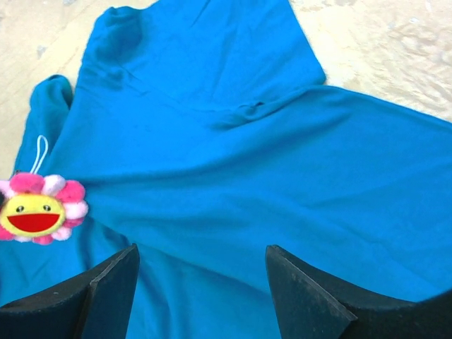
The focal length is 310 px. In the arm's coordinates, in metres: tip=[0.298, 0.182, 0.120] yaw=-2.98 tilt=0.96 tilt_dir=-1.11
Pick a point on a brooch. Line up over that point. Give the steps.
Brooch: pixel (35, 212)
Going straight down, the gripper lands at: (254, 239)
Gap right in the picture ≈ -0.129 m
Gap up in the picture ≈ 0.020 m
Picture right, in the arm's axes = (cos(yaw), sin(yaw)) = (cos(-2.98), sin(-2.98)) = (-0.987, -0.161)
Picture up, in the arm's axes = (-sin(yaw), cos(yaw)) = (0.161, -0.987)
Move = gap right × picture right + gap up × picture up = -0.129 × (-0.987, -0.161) + 0.020 × (0.161, -0.987) = (0.131, 0.001) m
Target = tip + move = (0.298, 0.182) + (0.131, 0.001) = (0.429, 0.183) m
Distance to move = √(0.131² + 0.001²) = 0.131 m
Lined up before the move (within 0.02 m)? 0.131 ≥ 0.02, so no
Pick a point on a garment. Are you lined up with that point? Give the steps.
Garment: pixel (254, 140)
Going straight down, the gripper lands at: (254, 239)
Gap right in the picture ≈ 0.003 m
Gap up in the picture ≈ 0.080 m
Picture right, in the arm's axes = (cos(yaw), sin(yaw)) = (cos(-2.98), sin(-2.98)) = (-0.987, -0.161)
Picture up, in the arm's axes = (-sin(yaw), cos(yaw)) = (0.161, -0.987)
Move = gap right × picture right + gap up × picture up = 0.003 × (-0.987, -0.161) + 0.080 × (0.161, -0.987) = (0.010, -0.079) m
Target = tip + move = (0.298, 0.182) + (0.010, -0.079) = (0.308, 0.103) m
Distance to move = √(0.010² + (-0.079)²) = 0.080 m
Lined up (within 0.02 m)? 0.080 ≥ 0.02, so no
